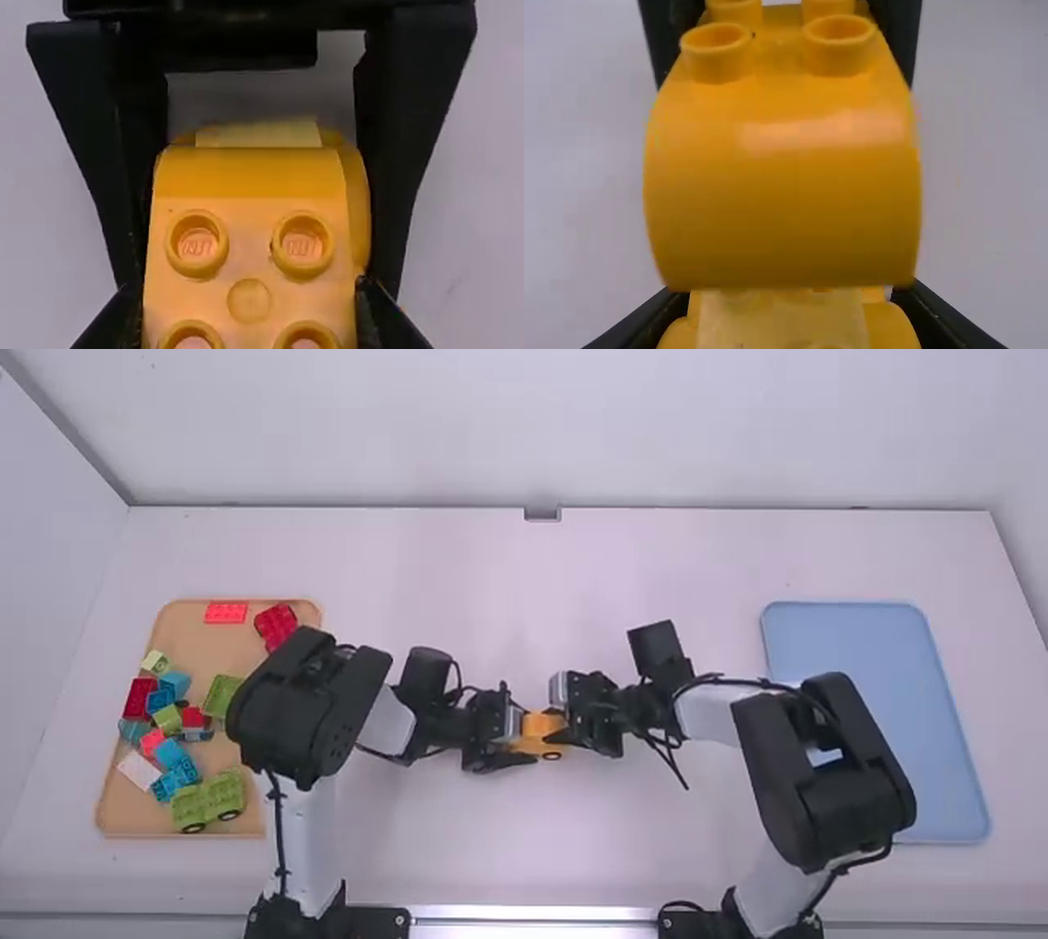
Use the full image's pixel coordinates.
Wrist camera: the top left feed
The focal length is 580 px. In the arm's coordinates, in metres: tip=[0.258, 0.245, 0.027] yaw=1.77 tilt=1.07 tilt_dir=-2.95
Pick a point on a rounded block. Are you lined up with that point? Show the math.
Rounded block: at (253, 298)
Spot straight below the gripper: (247, 313)
Gap right in the picture ≈ 0.001 m
Gap up in the picture ≈ -0.001 m
Picture right, in the arm's axes = (cos(yaw), sin(yaw)) = (cos(1.77), sin(1.77)) = (-0.198, 0.980)
Picture up, in the arm's axes = (-sin(yaw), cos(yaw)) = (-0.980, -0.198)
Move = gap right × picture right + gap up × picture up = 0.001 × (-0.198, 0.980) + (-0.001) × (-0.980, -0.198) = (0.001, 0.001) m
Goal = tip + move = (0.258, 0.245) + (0.001, 0.001) = (0.259, 0.246) m
Distance to move = √(0.001² + 0.001²) = 0.001 m
Lined up (within 0.02 m)? 0.001 < 0.02, so yes
